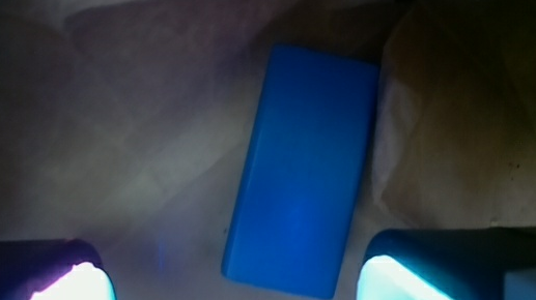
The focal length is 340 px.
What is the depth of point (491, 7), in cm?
9.1
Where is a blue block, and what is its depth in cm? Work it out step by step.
Position in the image: (304, 171)
Endpoints: (275, 290), (330, 55)
Span in the image = √((330 − 275)² + (290 − 55)²) = 241 px
Physical span ≈ 6.3 cm
Depth = focal length × physical span ÷ span in the image = 340 × 6.3 ÷ 241 = 8.9 cm
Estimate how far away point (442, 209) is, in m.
0.096
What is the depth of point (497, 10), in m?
0.090
